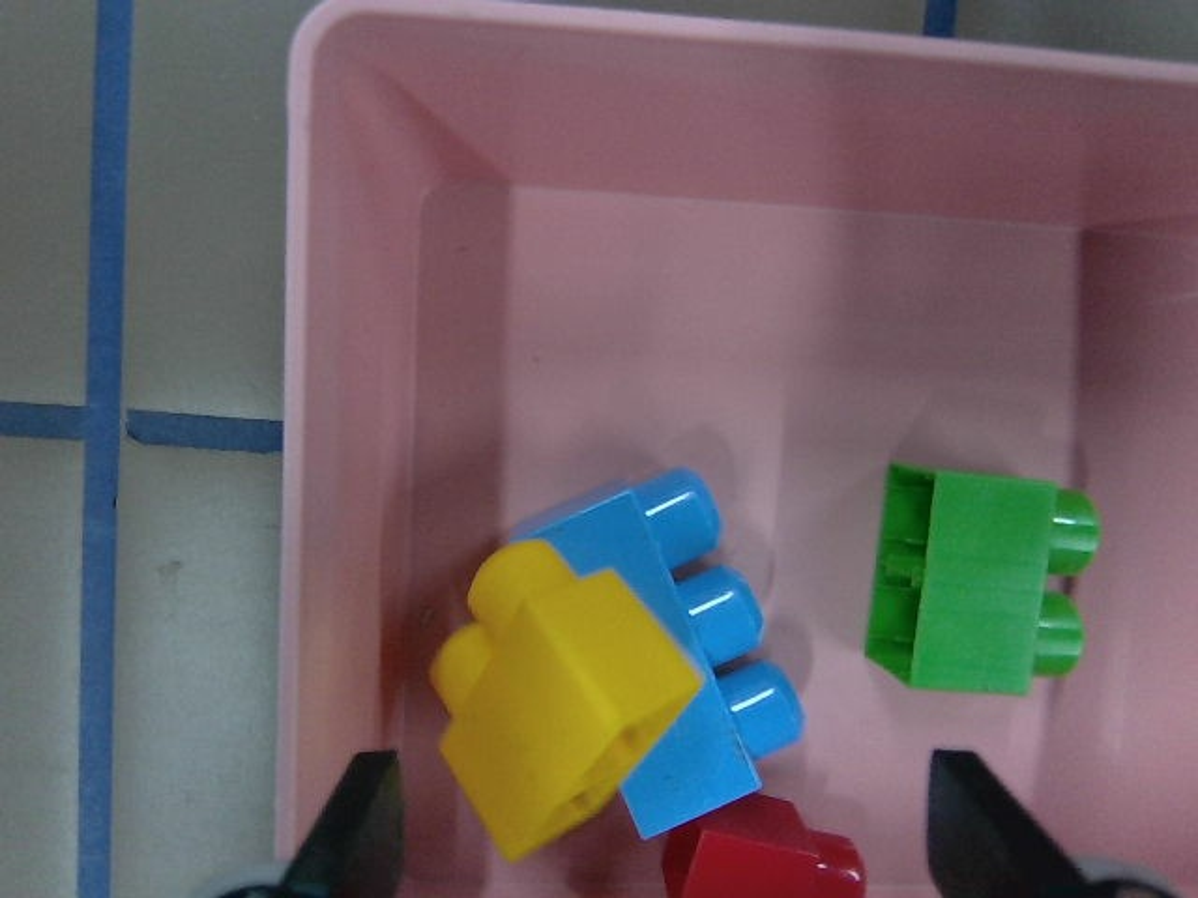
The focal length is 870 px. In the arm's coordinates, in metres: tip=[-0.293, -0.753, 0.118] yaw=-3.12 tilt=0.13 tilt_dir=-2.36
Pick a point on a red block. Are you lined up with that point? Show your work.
Red block: at (770, 861)
Spot straight below the gripper: (647, 705)
Error right in the image ≈ 0.043 m
Error up in the image ≈ -0.065 m
Image right, in the arm's axes = (cos(yaw), sin(yaw)) = (cos(-3.12), sin(-3.12)) = (-1.000, -0.022)
Image up, in the arm's axes = (-sin(yaw), cos(yaw)) = (0.022, -1.000)
Move = error right * image right + error up * image up = 0.043 * (-1.000, -0.022) + (-0.065) * (0.022, -1.000) = (-0.044, 0.064) m
Goal = tip + move = (-0.293, -0.753) + (-0.044, 0.064) = (-0.337, -0.689) m
Distance to move = sqrt((-0.044)^2 + 0.064^2) = 0.078 m
Lined up (within 0.02 m)? 0.078 >= 0.02, so no
